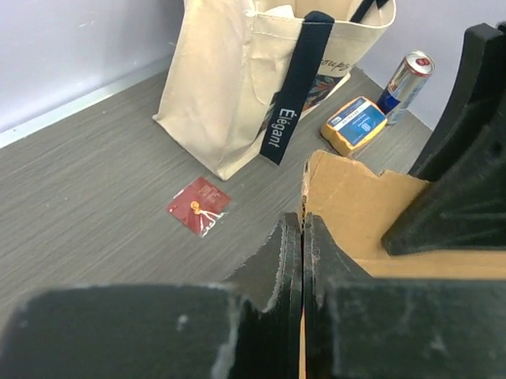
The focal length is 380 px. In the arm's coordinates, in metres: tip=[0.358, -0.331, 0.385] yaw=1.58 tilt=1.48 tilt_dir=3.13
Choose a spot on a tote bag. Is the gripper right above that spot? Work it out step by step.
Tote bag: pixel (240, 56)
Going straight down, the gripper lands at: (225, 363)
Error right in the picture ≈ -0.033 m (measured in the arm's xy plane; from this camera angle, the point appears right of the landing spot)
Error up in the picture ≈ 0.265 m
Picture right, in the arm's axes = (cos(yaw), sin(yaw)) = (cos(1.58), sin(1.58)) = (-0.009, 1.000)
Picture up, in the arm's axes = (-sin(yaw), cos(yaw)) = (-1.000, -0.009)
Move = error right * picture right + error up * picture up = -0.033 * (-0.009, 1.000) + 0.265 * (-1.000, -0.009) = (-0.265, -0.035) m
New position = tip + move = (0.358, -0.331) + (-0.265, -0.035) = (0.093, -0.366) m
Length of the move = sqrt((-0.265)^2 + (-0.035)^2) = 0.267 m
Lined up (within 0.02 m)? 0.267 >= 0.02, so no
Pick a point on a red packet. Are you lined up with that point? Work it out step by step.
Red packet: pixel (199, 205)
Going straight down, the gripper lands at: (225, 363)
Error right in the picture ≈ -0.058 m
Error up in the picture ≈ 0.195 m
Picture right, in the arm's axes = (cos(yaw), sin(yaw)) = (cos(1.58), sin(1.58)) = (-0.009, 1.000)
Picture up, in the arm's axes = (-sin(yaw), cos(yaw)) = (-1.000, -0.009)
Move = error right * picture right + error up * picture up = -0.058 * (-0.009, 1.000) + 0.195 * (-1.000, -0.009) = (-0.194, -0.060) m
New position = tip + move = (0.358, -0.331) + (-0.194, -0.060) = (0.164, -0.391) m
Length of the move = sqrt((-0.194)^2 + (-0.060)^2) = 0.203 m
Lined up (within 0.02 m)? 0.203 >= 0.02, so no
